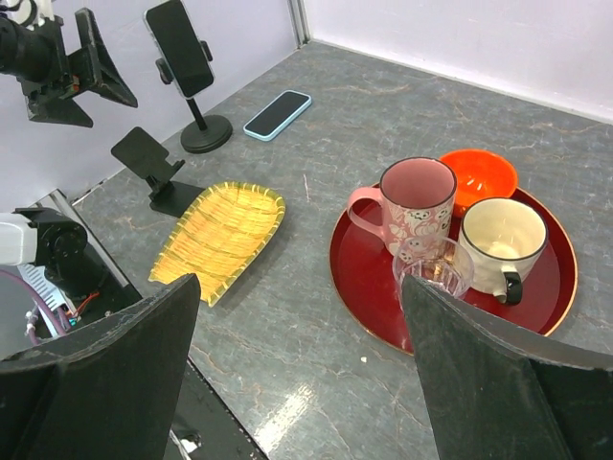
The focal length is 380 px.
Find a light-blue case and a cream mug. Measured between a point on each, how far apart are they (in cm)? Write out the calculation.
Light-blue case: at (303, 107), depth ≈ 77.9 cm
Cream mug: at (503, 232), depth ≈ 45.8 cm
Difference across the image ≈ 35.8 cm
Depth difference = 77.9 − 45.8 = 32.1 cm
Total distance = √(difference across the image² + depth difference²) = √(35.8² + 32.1²) = 48.1 cm
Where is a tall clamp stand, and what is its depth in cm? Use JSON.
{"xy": [207, 133], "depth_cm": 77.7}
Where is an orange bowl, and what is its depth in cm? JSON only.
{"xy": [486, 176], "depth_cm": 52.3}
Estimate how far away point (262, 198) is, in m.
0.611
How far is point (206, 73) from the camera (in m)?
0.672
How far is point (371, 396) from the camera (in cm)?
41.9
